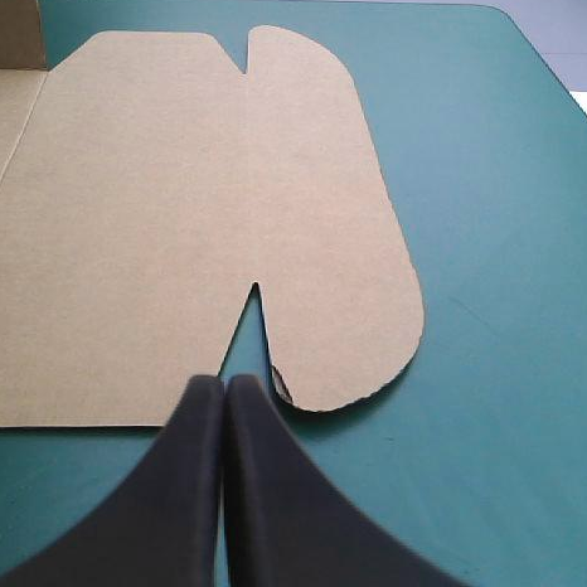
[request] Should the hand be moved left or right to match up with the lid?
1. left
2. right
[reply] 1.
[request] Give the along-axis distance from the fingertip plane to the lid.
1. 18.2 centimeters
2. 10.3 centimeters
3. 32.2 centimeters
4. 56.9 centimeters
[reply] 3.
